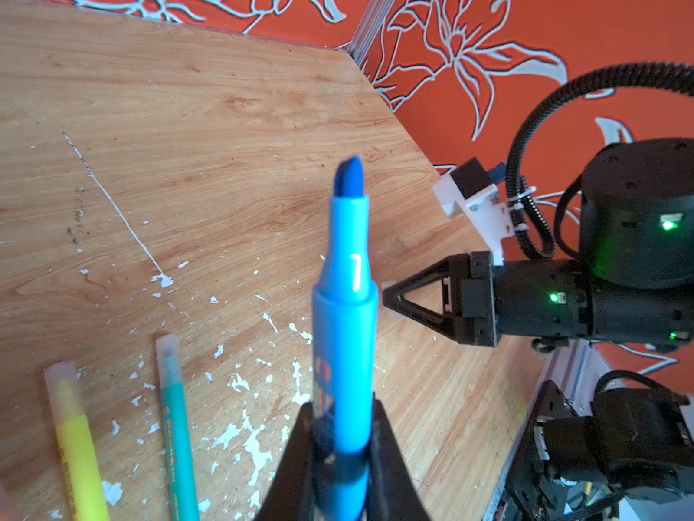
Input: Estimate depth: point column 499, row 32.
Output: 54.8 cm
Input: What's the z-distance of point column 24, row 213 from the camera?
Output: 22.0 cm
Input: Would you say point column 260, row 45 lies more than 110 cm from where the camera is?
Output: No
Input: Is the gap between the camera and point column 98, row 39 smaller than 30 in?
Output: Yes
